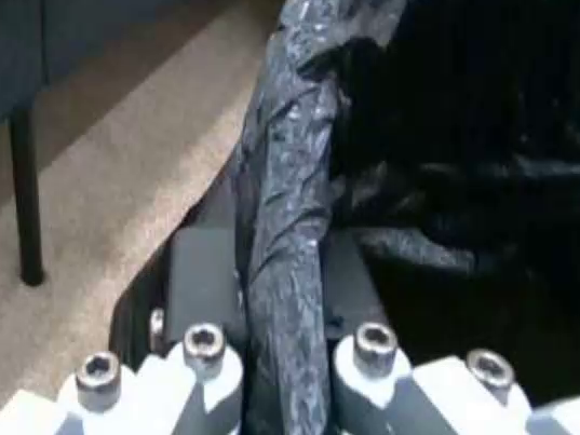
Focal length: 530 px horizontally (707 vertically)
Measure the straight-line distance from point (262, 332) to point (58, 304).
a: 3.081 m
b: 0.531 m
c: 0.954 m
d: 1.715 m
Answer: b
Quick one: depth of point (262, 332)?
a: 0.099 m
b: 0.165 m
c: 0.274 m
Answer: a
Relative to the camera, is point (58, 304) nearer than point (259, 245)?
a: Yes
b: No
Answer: b
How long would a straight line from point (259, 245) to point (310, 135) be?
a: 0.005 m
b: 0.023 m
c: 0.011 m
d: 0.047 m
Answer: b
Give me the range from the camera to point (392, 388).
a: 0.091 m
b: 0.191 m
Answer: a
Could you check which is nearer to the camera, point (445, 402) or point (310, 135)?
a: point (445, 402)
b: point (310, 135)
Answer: a
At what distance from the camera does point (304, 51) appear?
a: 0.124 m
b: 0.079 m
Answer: a
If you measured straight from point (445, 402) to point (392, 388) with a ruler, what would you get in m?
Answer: 0.012 m
